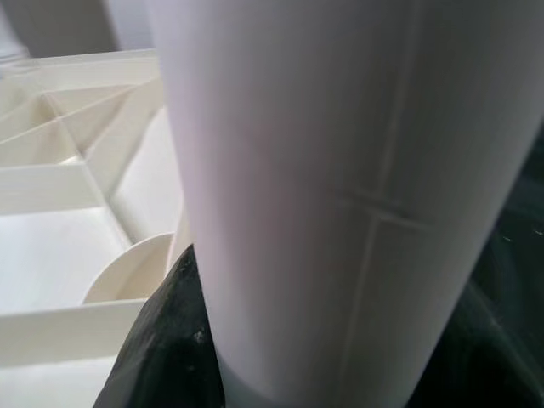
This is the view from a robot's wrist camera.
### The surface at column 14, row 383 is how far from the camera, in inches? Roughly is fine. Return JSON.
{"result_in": 5}

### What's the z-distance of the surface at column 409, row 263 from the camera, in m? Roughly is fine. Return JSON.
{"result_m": 0.05}

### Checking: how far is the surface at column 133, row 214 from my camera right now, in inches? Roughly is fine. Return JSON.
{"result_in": 9}

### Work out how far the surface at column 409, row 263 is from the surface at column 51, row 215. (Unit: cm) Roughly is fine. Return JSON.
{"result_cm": 25}

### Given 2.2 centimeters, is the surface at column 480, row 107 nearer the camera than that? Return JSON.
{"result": false}

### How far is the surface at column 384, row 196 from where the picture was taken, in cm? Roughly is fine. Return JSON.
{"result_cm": 5}

